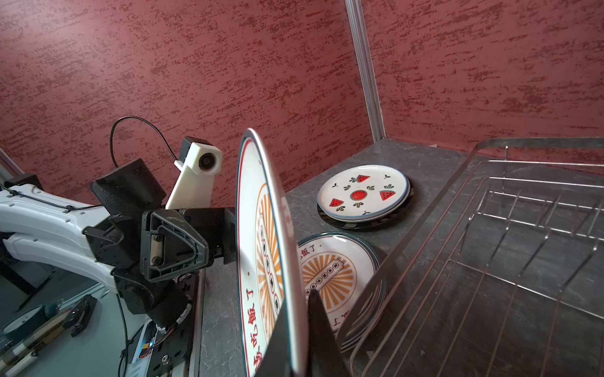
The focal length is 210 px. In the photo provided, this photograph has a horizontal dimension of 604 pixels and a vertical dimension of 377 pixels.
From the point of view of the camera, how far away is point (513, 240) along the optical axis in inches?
12.44

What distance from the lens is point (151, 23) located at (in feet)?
1.736

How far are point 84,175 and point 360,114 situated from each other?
0.878 metres

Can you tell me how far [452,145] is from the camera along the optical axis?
604 millimetres

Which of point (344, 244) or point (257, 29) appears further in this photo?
point (257, 29)

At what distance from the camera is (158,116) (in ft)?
1.928

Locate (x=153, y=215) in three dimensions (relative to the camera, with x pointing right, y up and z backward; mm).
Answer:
(-145, -31, -212)

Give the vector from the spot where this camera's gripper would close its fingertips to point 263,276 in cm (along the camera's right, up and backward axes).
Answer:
(-2.5, -1.5, -6.4)

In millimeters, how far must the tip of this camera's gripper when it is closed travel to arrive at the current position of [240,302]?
131

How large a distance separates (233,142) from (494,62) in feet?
2.174

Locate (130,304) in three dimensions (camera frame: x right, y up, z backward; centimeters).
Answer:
(-28.1, -19.1, -35.5)

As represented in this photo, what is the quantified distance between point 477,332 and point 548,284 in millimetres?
109

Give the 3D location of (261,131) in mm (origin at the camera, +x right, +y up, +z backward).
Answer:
(-121, 160, -699)

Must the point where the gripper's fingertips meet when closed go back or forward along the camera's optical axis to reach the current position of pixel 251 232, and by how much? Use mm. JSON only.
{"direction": "forward", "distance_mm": 97}

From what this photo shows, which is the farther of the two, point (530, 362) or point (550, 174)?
point (550, 174)

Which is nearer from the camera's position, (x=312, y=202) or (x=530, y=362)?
(x=530, y=362)

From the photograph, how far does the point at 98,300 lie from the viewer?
0.590 metres

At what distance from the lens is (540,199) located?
357 millimetres

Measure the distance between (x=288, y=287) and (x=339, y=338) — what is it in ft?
0.548

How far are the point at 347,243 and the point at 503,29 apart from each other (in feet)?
1.569

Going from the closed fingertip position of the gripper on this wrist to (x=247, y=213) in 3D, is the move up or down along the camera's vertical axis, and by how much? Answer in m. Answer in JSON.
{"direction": "up", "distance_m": 0.024}

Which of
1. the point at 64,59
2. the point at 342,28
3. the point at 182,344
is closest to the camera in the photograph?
the point at 182,344

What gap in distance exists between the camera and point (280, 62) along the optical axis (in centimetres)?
66.2

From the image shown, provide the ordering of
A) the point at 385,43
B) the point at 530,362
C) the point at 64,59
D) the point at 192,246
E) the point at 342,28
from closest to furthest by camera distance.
the point at 192,246 → the point at 530,362 → the point at 64,59 → the point at 385,43 → the point at 342,28

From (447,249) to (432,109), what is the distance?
42.6 centimetres

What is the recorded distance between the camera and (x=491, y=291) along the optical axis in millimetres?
273

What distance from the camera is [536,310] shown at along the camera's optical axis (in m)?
0.242
